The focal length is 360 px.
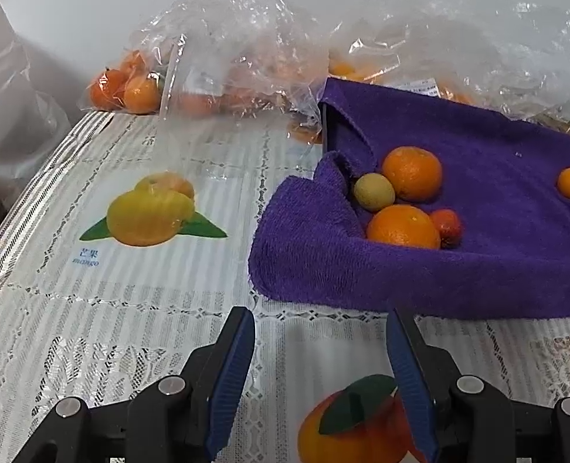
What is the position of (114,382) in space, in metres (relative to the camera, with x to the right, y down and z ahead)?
(-0.074, 0.064, 0.133)

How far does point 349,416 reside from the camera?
0.13 metres

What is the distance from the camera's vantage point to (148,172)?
0.24 meters

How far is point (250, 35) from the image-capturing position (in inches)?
10.89

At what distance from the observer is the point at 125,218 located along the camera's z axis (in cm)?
20.4

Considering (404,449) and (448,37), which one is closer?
(404,449)

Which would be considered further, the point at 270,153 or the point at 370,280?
the point at 270,153

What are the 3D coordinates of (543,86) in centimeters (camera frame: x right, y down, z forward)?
(28.6, -16.4, 30.3)

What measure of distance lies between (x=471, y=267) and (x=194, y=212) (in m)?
0.16

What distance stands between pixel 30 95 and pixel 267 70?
0.916 feet

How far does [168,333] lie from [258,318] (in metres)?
0.04

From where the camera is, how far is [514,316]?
0.17 meters

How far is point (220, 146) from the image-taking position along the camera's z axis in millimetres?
267

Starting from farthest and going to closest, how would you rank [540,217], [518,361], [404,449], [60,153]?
[60,153]
[540,217]
[518,361]
[404,449]

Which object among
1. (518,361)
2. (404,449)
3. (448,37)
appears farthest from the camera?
(448,37)

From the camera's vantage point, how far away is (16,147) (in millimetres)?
318

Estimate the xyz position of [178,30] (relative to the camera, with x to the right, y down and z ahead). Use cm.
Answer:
(-9.7, -17.3, 26.9)

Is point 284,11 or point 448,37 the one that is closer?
point 284,11

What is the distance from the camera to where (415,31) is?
311mm

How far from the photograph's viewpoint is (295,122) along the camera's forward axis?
0.938ft

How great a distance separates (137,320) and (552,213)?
0.30 meters

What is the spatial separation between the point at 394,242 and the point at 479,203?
0.386ft

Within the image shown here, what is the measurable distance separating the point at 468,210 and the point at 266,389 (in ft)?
0.60
